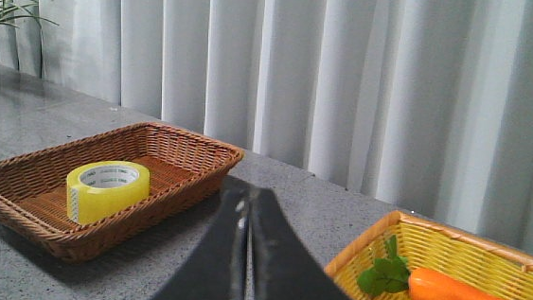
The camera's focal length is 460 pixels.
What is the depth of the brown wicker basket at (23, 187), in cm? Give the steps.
Actual size ~ 34.1 cm
Edge pixels: (0, 222), (242, 156)
Apparent size = sqrt((242 - 0)**2 + (222 - 156)**2) = 251 px
Distance from the camera = focal length * actual size / apparent size = 460 * 34.1 / 251 = 62.5 cm
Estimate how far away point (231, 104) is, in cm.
97.9
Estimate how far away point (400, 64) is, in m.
0.727
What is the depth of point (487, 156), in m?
0.677
